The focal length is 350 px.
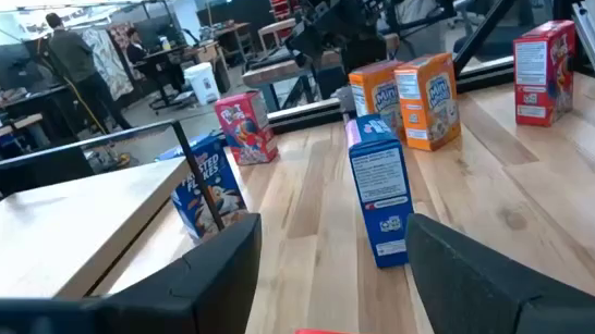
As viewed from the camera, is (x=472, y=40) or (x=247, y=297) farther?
(x=472, y=40)

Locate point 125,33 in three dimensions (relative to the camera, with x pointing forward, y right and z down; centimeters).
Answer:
(411.9, -198.3, -155.1)

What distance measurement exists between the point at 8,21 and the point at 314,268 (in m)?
4.778

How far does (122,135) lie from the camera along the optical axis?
30.4 centimetres

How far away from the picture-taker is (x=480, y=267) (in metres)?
0.070

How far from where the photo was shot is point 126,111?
14.612 ft

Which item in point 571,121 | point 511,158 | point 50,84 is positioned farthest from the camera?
point 50,84

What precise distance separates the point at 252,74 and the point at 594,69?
1.435 meters

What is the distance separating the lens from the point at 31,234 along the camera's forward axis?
24.2cm

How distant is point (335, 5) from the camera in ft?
1.598

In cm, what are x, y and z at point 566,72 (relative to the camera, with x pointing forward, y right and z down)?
(46.4, 36.3, -12.8)

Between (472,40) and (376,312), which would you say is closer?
(376,312)

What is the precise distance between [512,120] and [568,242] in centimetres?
28.0

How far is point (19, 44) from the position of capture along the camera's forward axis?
11.511 ft

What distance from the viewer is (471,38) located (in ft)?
2.109

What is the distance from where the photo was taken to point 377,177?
28.2 cm

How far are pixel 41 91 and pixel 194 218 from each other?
4028 millimetres

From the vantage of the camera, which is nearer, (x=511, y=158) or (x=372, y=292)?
(x=372, y=292)

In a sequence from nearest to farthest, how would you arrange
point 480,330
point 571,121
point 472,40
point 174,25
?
point 480,330 → point 571,121 → point 472,40 → point 174,25

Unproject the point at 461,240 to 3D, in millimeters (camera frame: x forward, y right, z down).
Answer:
(84, 40, 18)

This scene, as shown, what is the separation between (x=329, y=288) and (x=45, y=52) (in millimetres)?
4291

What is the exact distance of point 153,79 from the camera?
440.5 centimetres

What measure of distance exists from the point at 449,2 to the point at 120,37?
12.231ft
